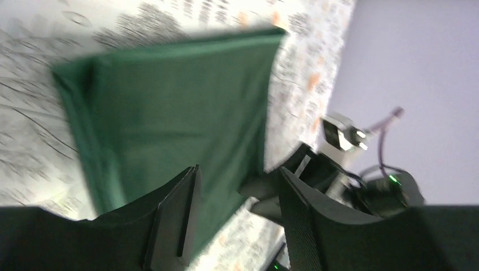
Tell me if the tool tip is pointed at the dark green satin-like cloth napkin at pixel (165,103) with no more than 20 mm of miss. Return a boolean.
False
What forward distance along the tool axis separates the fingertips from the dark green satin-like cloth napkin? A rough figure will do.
Estimated 50 mm.
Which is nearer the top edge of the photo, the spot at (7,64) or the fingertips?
The spot at (7,64) is closer to the top edge than the fingertips.
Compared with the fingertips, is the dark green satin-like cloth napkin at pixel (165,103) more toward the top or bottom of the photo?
The dark green satin-like cloth napkin at pixel (165,103) is closer to the top edge than the fingertips.
